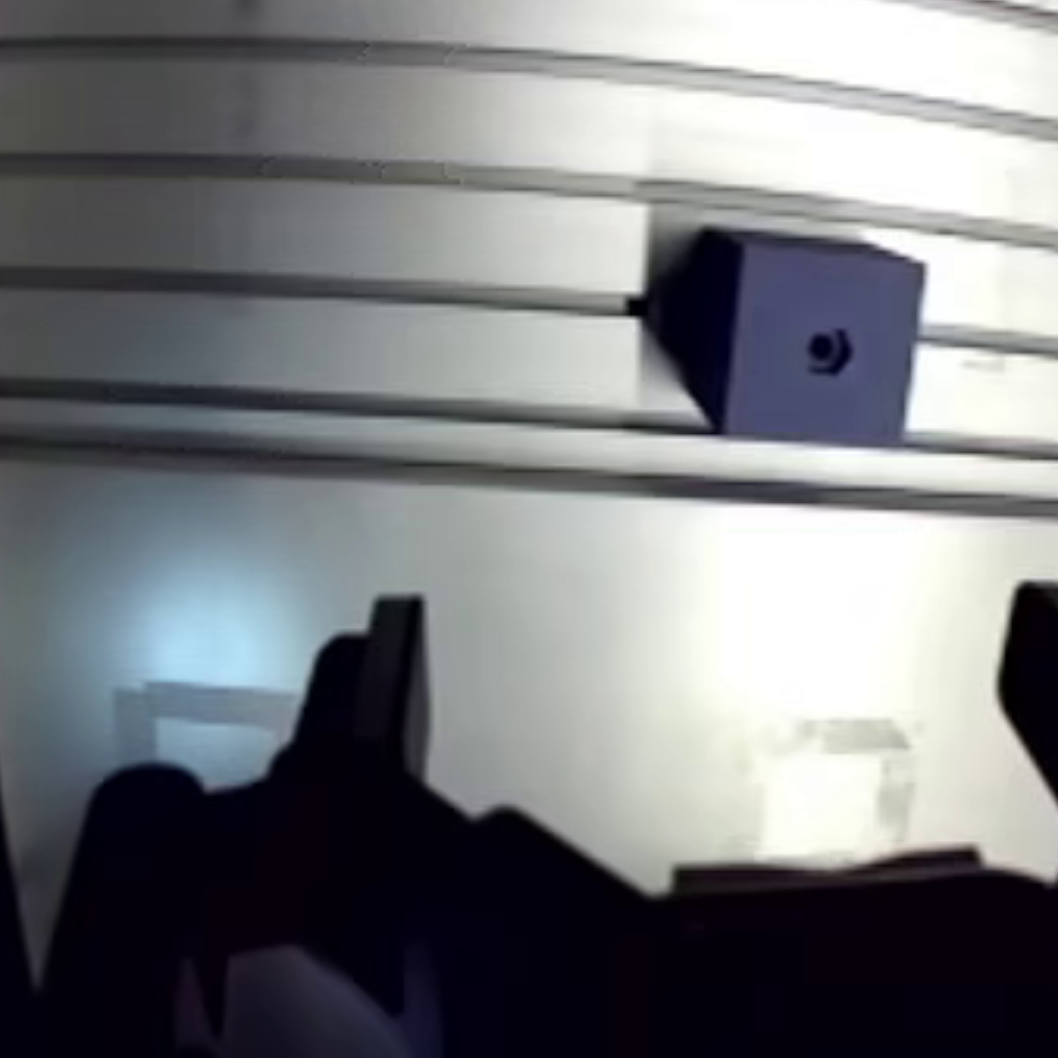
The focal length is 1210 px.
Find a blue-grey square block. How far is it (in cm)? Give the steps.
Pixel: (784, 311)
Endpoints: (772, 436), (791, 240)
Apparent size = √((791 - 772)² + (436 - 240)²) = 197 px
Physical size ≈ 7.4 cm
Depth = focal length × physical size / apparent size = 1210 × 7.4 / 197 = 45.5 cm
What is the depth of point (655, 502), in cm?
52.0
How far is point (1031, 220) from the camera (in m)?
0.498
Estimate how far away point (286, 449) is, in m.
0.518
